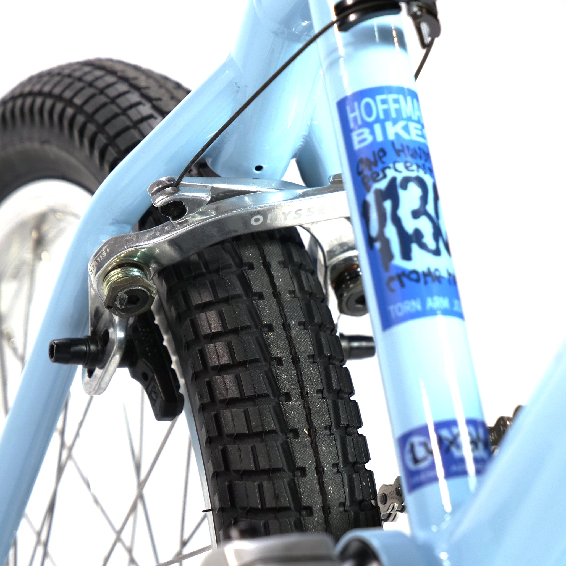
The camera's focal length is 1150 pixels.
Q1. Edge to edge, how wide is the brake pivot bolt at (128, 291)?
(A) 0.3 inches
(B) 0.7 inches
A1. (B) 0.7 inches

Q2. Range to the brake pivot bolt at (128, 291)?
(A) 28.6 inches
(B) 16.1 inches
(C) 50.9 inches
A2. (B) 16.1 inches

